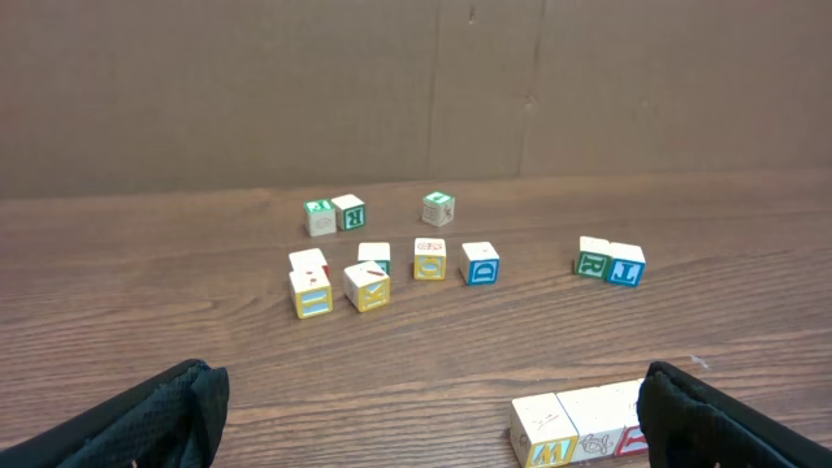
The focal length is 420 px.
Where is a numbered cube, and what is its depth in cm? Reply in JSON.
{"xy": [481, 259], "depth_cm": 40.5}
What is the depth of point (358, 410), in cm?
28.7
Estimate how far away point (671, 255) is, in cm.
48.0
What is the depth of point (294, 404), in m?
0.288
